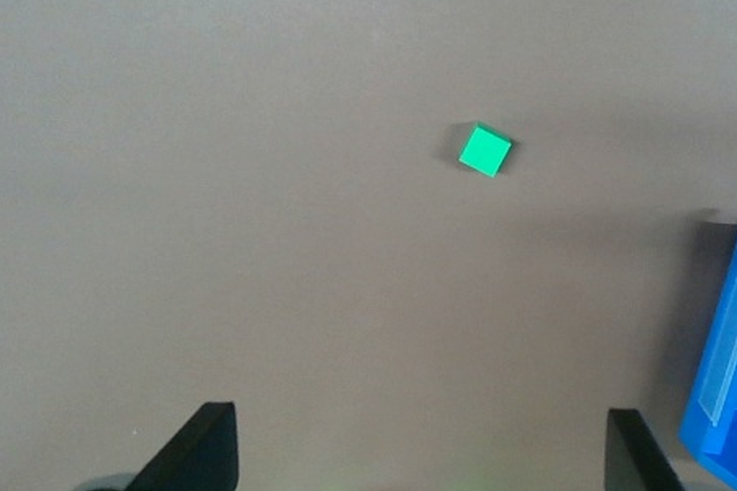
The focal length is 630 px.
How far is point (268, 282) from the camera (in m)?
0.642
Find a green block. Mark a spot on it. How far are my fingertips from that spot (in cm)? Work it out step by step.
Where the fingertips would meet: at (422, 448), depth ≈ 16.4 cm
Green block: at (486, 148), depth ≈ 57.5 cm
Ahead = object depth - fingertip depth = 57.5 - 16.4 = 41.1 cm
Right of the fingertips ≈ 3.3 cm
Down from the fingertips ≈ -12.0 cm
Distance = √(ahead² + right² + down²) = √(41.1² + 3.3² + (-12.0)²) = 42.9 cm
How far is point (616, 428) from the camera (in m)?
0.141
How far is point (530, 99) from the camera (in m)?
0.585
